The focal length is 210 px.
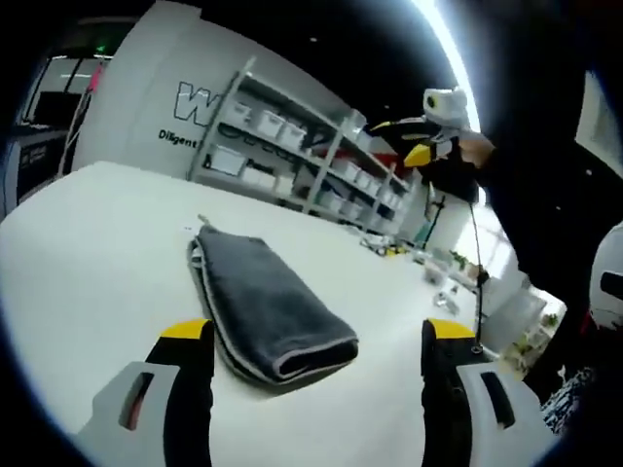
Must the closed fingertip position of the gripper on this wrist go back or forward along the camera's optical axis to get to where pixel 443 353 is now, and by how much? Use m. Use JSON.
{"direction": "back", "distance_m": 0.060}

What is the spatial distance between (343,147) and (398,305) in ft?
11.179

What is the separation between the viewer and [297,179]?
3.475 m

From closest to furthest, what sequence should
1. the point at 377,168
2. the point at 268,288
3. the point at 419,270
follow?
the point at 268,288, the point at 419,270, the point at 377,168

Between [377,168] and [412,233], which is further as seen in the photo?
[412,233]

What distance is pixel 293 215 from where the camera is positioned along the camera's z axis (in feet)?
3.842

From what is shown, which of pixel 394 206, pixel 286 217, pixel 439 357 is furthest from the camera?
pixel 394 206

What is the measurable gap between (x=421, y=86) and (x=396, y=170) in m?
2.661

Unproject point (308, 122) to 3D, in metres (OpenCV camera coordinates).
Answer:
(-0.115, -1.724, 2.898)

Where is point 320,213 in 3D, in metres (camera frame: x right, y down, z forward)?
(0.099, -0.360, 3.877)

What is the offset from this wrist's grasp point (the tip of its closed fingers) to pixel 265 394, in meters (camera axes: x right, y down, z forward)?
(-0.048, 0.112, 0.031)

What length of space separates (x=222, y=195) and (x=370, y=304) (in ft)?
2.626

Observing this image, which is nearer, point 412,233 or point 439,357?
point 439,357

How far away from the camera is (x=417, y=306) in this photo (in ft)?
1.890

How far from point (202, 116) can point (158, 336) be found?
281.7cm

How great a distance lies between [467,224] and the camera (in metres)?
4.652

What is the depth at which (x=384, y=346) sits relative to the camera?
0.318 m

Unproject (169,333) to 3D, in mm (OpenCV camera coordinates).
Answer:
(-73, 50, 75)

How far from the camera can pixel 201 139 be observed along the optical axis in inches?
86.59

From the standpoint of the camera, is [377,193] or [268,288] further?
[377,193]

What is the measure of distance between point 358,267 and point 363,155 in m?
3.119

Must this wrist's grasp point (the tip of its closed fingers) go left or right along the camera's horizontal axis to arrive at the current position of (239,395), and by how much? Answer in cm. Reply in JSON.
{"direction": "left", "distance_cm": 6.9}

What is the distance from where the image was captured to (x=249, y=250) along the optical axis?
40.6 cm

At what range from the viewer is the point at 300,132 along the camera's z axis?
2.430m

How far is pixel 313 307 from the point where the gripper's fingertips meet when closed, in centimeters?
17.5

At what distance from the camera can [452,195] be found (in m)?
5.130

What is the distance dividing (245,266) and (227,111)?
88.31 inches
